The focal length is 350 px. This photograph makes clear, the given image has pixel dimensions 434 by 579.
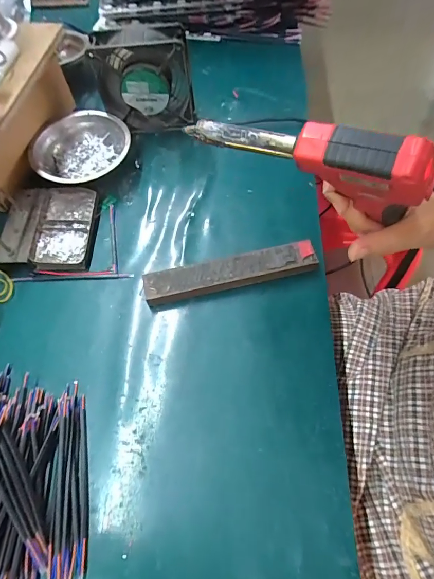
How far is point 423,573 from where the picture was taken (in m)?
0.333

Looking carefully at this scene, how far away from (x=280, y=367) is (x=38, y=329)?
0.263 metres

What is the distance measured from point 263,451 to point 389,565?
0.612ft

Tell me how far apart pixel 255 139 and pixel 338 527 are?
0.315m

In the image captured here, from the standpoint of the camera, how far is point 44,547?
28.0 centimetres

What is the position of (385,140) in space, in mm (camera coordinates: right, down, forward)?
(104, -92, 214)

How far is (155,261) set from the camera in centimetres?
41.0

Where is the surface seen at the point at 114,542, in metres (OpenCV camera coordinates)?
(-0.084, 0.207, 0.286)

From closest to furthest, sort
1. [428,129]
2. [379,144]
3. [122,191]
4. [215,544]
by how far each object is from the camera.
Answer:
[379,144], [215,544], [122,191], [428,129]

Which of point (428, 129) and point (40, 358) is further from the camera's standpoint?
point (428, 129)

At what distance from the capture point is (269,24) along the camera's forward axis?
620 millimetres

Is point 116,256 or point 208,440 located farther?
point 116,256

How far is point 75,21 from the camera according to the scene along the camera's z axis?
0.669 meters

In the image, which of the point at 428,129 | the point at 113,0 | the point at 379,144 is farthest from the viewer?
the point at 428,129

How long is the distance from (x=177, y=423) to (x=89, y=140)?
397 millimetres

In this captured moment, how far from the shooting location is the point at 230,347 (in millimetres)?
358

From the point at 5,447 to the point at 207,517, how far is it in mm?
180

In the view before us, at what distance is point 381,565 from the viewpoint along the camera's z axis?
352mm

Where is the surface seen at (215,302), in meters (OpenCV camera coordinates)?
(-0.002, 0.014, 0.383)

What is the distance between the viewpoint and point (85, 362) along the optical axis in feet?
1.179

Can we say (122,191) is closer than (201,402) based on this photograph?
No

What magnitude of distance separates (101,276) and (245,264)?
0.166m

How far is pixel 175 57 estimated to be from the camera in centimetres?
42.2
